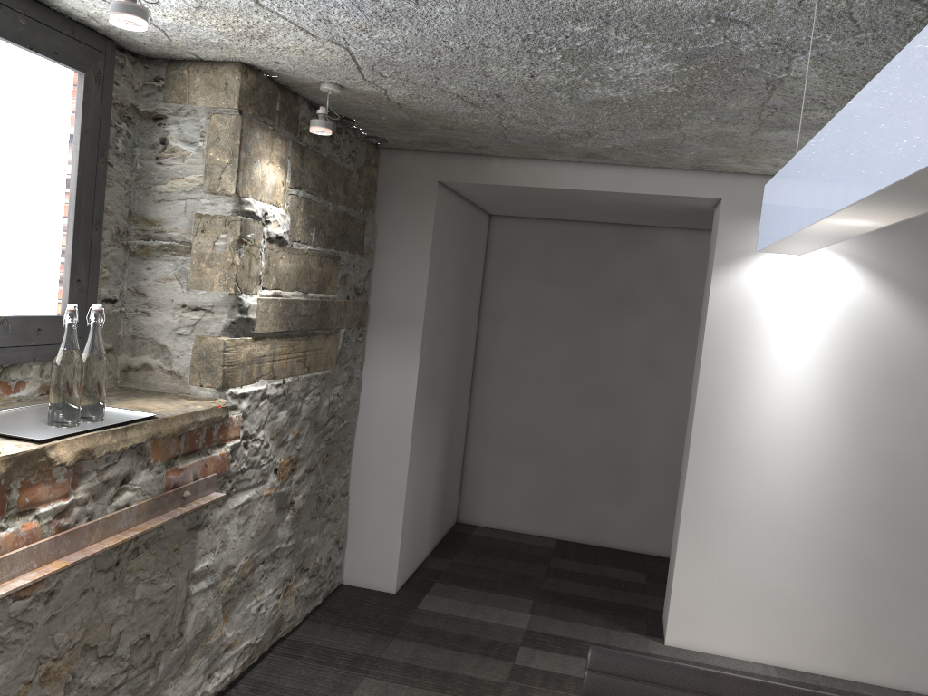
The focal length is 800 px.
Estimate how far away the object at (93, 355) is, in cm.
206.9
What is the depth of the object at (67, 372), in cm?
197.9
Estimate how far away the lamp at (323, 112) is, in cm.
270.3
